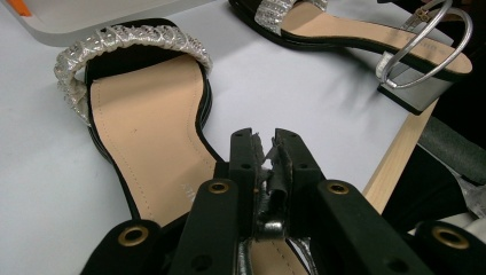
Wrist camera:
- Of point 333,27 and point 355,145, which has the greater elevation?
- Point 333,27
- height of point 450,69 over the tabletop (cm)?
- 5 centimeters
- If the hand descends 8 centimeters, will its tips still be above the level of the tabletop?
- No
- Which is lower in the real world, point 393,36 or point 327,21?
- Point 327,21
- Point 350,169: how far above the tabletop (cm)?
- 0 centimeters
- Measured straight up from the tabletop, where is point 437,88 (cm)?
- 3 centimeters
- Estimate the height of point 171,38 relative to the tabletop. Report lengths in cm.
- 5 centimeters
